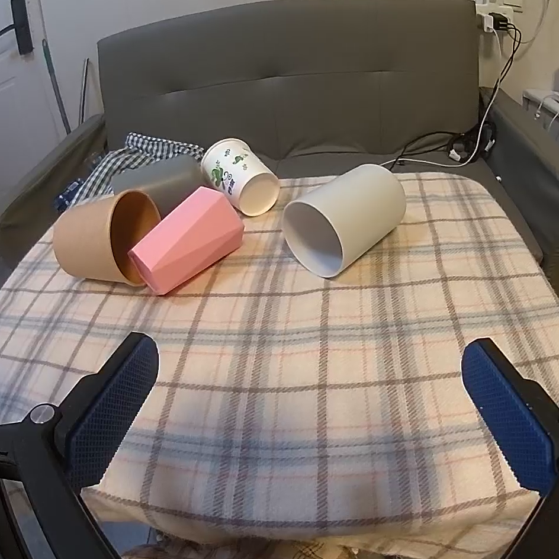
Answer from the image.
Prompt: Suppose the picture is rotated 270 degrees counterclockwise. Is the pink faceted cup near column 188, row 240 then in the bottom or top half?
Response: top

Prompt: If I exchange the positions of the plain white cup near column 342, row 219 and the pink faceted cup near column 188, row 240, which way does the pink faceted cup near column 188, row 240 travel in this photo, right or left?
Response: right

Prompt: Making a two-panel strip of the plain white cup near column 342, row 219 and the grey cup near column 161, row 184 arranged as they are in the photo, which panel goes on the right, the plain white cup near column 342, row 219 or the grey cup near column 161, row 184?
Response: the plain white cup

